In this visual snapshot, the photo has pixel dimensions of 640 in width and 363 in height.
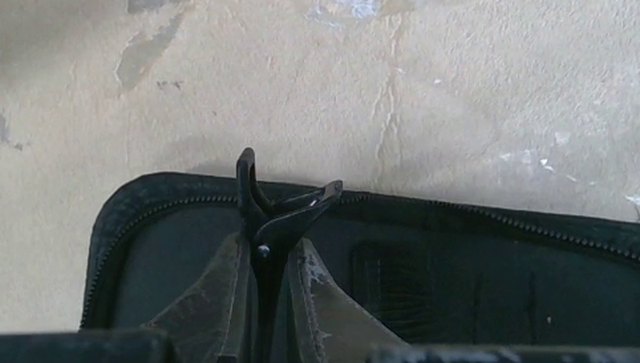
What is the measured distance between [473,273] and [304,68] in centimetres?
8.5

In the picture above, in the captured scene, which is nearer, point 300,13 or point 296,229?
point 296,229

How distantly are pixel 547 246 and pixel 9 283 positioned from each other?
18.7 centimetres

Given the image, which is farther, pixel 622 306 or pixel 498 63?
pixel 498 63

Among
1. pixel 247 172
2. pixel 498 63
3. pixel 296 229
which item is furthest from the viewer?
pixel 498 63

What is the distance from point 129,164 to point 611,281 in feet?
0.515

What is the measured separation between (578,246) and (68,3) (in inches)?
7.62

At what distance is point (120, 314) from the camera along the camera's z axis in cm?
17.0

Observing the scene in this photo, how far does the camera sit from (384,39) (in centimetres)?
19.1

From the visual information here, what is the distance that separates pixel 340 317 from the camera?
0.093 metres

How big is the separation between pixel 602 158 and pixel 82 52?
0.182 metres

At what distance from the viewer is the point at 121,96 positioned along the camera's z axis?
20.6 centimetres

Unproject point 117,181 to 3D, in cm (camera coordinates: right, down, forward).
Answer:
(-7.4, 0.0, 20.5)

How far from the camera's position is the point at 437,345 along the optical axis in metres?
0.176

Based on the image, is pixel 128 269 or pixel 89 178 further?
pixel 89 178

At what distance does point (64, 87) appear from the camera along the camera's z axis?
21.0 cm

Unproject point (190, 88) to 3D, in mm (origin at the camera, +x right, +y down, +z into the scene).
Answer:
(-46, -33, 202)

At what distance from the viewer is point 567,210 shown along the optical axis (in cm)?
18.0

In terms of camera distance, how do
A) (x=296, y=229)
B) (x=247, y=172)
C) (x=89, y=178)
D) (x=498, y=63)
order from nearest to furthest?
(x=296, y=229) < (x=247, y=172) < (x=498, y=63) < (x=89, y=178)

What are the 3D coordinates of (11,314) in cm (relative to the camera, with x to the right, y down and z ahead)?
(-11.6, 5.0, 21.0)

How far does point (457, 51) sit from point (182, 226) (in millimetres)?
103

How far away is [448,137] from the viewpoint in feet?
0.612

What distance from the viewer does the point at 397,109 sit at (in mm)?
190
